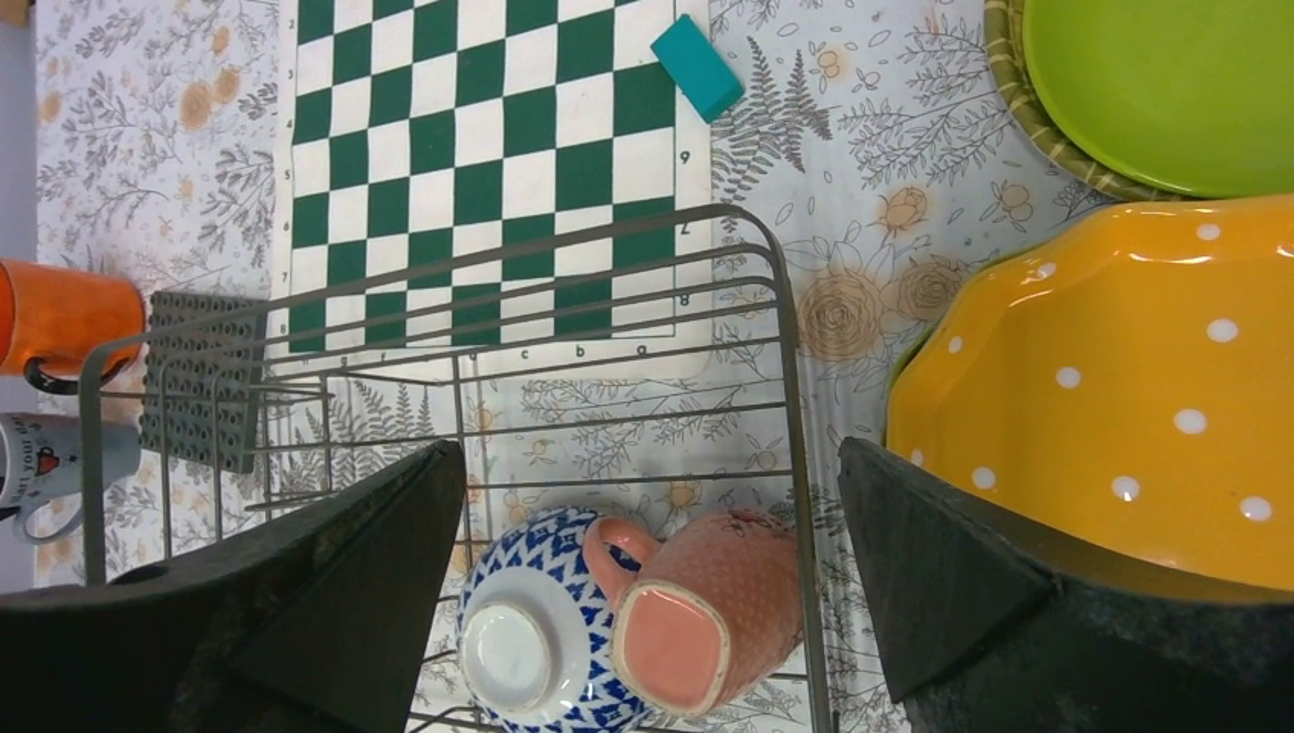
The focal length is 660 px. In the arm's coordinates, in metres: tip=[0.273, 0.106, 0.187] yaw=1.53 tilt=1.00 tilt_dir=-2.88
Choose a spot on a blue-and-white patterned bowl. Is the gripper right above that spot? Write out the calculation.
Blue-and-white patterned bowl: pixel (545, 686)
Going straight down, the gripper lands at: (815, 432)
Offset right in the picture ≈ -0.099 m
Offset up in the picture ≈ -0.105 m
Picture right, in the arm's axes = (cos(yaw), sin(yaw)) = (cos(1.53), sin(1.53)) = (0.041, 0.999)
Picture up, in the arm's axes = (-sin(yaw), cos(yaw)) = (-0.999, 0.041)
Move = offset right × picture right + offset up × picture up = -0.099 × (0.041, 0.999) + (-0.105) × (-0.999, 0.041) = (0.101, -0.103) m
Target = tip + move = (0.273, 0.106) + (0.101, -0.103) = (0.374, 0.003) m
Length of the move = √(0.101² + (-0.103)²) = 0.144 m
Lined up (within 0.02 m)? 0.144 ≥ 0.02, so no
